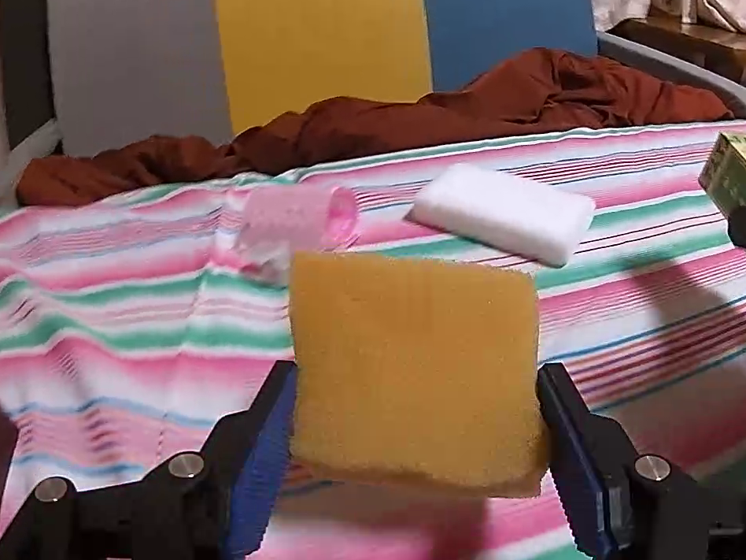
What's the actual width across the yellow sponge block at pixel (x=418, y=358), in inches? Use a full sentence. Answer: The yellow sponge block at pixel (x=418, y=358) is roughly 2.2 in across.
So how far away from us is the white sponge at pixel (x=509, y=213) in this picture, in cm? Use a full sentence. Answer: Along the camera's viewing axis, the white sponge at pixel (x=509, y=213) is 26.3 cm out.
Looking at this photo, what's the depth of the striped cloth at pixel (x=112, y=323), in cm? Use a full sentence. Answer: The z-distance from the camera to the striped cloth at pixel (x=112, y=323) is 21.7 cm.
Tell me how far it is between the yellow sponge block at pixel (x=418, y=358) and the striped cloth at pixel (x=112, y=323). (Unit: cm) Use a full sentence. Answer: distance from the yellow sponge block at pixel (x=418, y=358) to the striped cloth at pixel (x=112, y=323) is roughly 19.4 cm
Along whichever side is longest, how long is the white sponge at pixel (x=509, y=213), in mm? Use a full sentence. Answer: In real life, the white sponge at pixel (x=509, y=213) is about 95 mm long.
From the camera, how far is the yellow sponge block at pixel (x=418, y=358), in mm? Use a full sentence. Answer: Relative to the camera, the yellow sponge block at pixel (x=418, y=358) sits at a depth of 111 mm.
